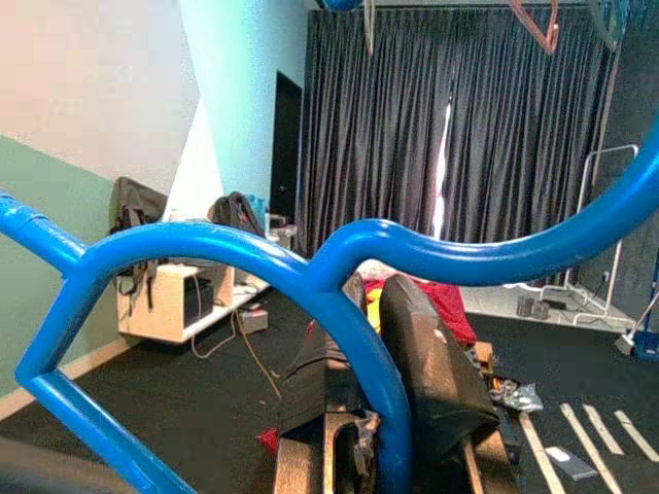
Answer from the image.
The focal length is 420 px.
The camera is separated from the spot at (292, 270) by 6.6 centimeters.
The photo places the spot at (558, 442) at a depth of 149.0 centimeters.
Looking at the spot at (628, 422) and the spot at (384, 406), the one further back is the spot at (628, 422).
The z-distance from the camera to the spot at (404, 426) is 6.5 centimeters.
